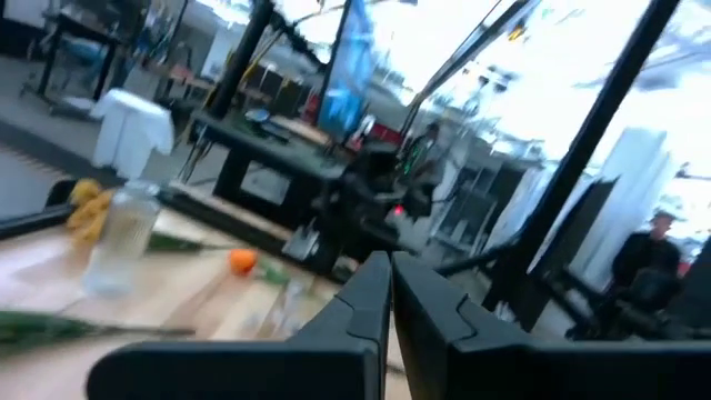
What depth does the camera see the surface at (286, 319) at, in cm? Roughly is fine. 53 centimeters.
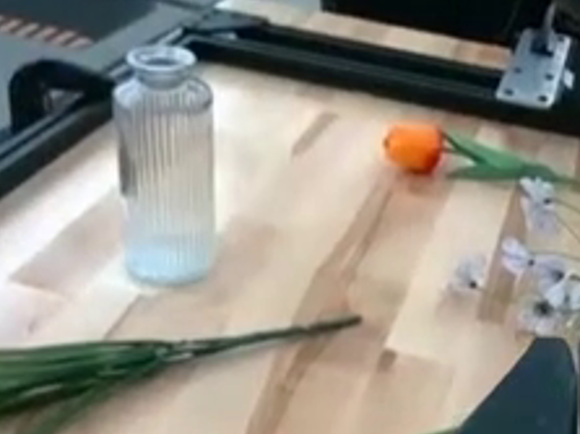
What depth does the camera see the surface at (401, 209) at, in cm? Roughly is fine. 61 centimeters.
